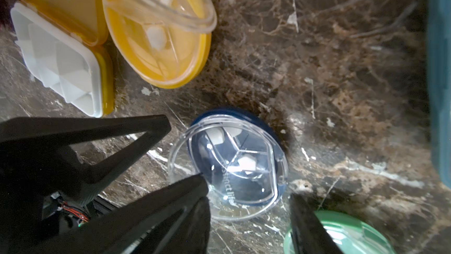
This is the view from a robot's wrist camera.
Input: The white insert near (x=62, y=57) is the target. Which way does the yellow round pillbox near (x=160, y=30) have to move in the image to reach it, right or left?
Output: Left.
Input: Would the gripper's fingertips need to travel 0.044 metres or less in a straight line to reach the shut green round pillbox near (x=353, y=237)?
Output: No.
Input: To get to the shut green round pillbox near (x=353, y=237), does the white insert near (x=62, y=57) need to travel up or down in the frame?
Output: Down.
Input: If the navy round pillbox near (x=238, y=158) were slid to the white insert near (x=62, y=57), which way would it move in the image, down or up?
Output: Up.
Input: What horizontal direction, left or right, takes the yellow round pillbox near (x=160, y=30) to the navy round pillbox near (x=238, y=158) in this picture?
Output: Right.
